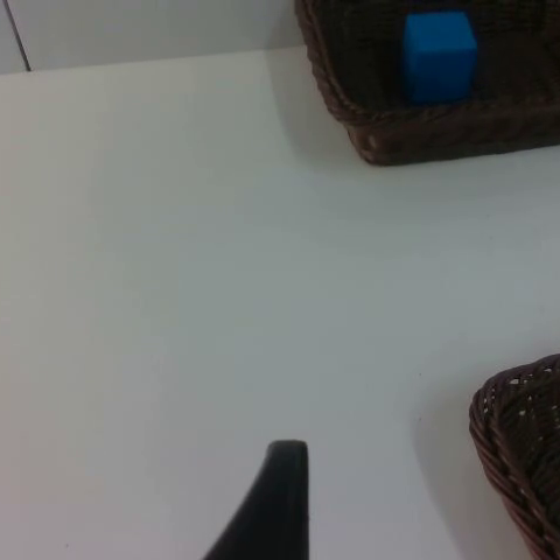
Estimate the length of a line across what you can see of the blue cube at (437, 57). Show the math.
True size ≈ 5.7 cm
Opposite edges: (403, 57), (475, 57)
Size in pixels = 475 − 403 = 72 px
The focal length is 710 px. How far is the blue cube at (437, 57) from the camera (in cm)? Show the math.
Distance = focal length × true size / size in pixels = 710 × 5.7 / 72 = 56.2 cm
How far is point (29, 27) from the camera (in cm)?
61.7
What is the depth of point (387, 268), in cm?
52.9
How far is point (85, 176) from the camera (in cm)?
57.9
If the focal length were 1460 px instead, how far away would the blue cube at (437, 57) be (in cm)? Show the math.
Distance = focal length × true size / size in pixels = 1460 × 5.7 / 72 = 115.6 cm
